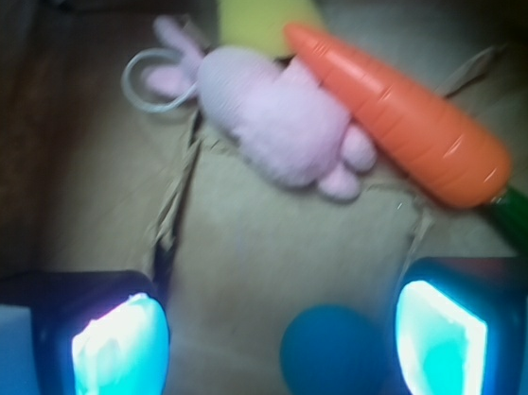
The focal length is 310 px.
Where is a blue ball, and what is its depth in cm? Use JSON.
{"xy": [333, 353], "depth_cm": 11.1}
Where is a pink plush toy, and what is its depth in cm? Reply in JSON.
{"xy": [274, 123], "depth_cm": 11.2}
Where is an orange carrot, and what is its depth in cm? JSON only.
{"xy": [397, 128], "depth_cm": 10.7}
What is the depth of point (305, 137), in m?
0.112
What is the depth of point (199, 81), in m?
0.121
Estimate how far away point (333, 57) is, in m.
0.110
